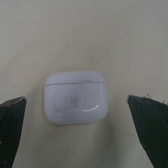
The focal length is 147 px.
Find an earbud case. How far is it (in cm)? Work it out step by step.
Location: (75, 96)
Edge pixels: (43, 99), (107, 96)
Size in pixels = √((107 - 43)² + (99 - 96)²) = 64 px
True size ≈ 4.7 cm
Distance from the camera = focal length · true size / size in pixels = 147 · 4.7 / 64 = 10.8 cm
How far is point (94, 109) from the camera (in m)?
0.103
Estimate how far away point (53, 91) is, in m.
0.107
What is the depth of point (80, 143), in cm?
11.2
